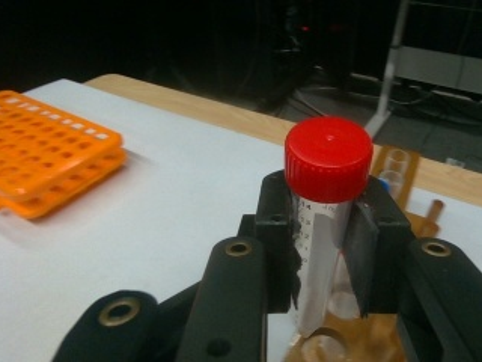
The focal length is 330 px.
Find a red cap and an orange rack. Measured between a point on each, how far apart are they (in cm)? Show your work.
Red cap: pixel (329, 145), depth ≈ 8.1 cm
Orange rack: pixel (41, 153), depth ≈ 34.7 cm
Offset across the image ≈ 27.3 cm
Depth offset = 34.7 − 8.1 = 26.6 cm
Distance = √(offset across the image² + depth offset²) = √(27.3² + 26.6²) = 38.1 cm
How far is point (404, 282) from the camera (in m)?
0.07
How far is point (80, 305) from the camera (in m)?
0.27
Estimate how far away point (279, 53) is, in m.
1.74
